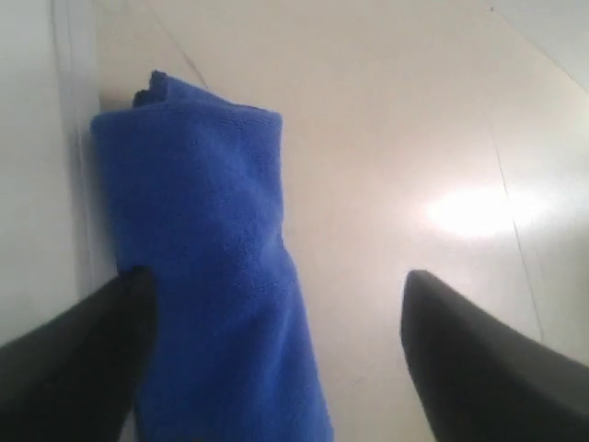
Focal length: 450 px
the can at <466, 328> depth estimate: not in frame
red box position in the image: not in frame
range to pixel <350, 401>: 0.238 meters
